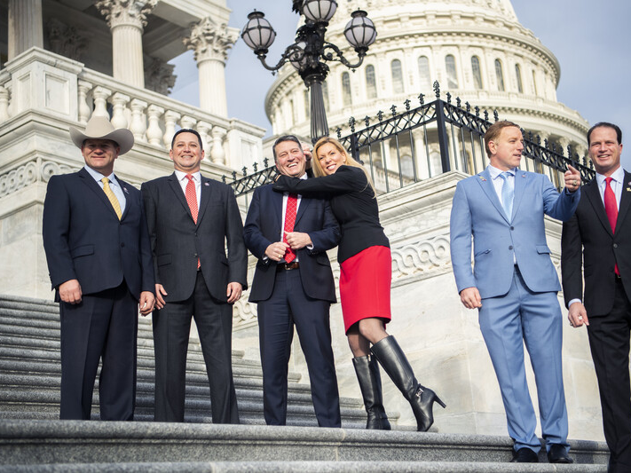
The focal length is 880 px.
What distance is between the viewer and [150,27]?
72.8ft

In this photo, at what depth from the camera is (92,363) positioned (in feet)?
16.9

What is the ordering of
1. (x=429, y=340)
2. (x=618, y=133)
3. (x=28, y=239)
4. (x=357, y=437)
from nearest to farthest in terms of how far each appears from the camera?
(x=357, y=437)
(x=618, y=133)
(x=429, y=340)
(x=28, y=239)

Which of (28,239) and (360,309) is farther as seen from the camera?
(28,239)

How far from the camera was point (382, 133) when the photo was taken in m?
10.9

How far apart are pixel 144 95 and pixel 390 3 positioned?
66216 millimetres

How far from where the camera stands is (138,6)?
18705 millimetres

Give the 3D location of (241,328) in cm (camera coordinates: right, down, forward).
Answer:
(-97, 121, 1157)

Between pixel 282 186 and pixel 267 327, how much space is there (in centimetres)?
94

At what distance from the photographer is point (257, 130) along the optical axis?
1640 centimetres

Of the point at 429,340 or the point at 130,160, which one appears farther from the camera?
the point at 130,160

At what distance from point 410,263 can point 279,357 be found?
14.1ft

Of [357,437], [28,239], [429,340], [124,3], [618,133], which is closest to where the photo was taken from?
[357,437]

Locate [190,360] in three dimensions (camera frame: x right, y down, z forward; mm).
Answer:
(-1248, 1239, 8811)

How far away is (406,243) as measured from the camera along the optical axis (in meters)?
9.79

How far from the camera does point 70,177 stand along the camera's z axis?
215 inches

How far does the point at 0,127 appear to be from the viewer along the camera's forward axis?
12961 millimetres

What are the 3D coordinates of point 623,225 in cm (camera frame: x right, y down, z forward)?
(189, -7, 537)

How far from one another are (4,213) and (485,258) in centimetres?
877

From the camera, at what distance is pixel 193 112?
15374 millimetres

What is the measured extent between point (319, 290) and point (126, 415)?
1.42 m

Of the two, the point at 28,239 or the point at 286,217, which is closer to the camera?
the point at 286,217

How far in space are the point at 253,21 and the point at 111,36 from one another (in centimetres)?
1074
